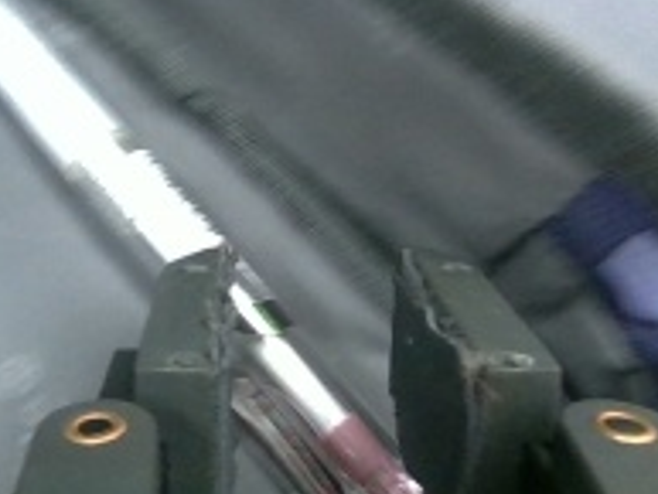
[request] Distance, the spot at pixel x=134, y=195 to the pen at pixel x=97, y=155?
[reply] 0.010 m.
[request] Tell me which of the spot at pixel x=182, y=52 and the spot at pixel x=571, y=114 is more distant from the lens.
[reply] The spot at pixel x=182, y=52.
[request] Which is further off, the spot at pixel x=192, y=158 or the spot at pixel x=652, y=219?
[reply] The spot at pixel x=192, y=158.
[request] Looking at this photo, what's the depth of the pen at pixel x=97, y=155?
[reply] 0.124 m.
[request] Please report the distance between the lens and the spot at pixel x=189, y=18.
[reply] 0.133 m.
[request] From where this photo was taken, how far away is the spot at pixel x=134, y=195?
[reply] 0.122 m.
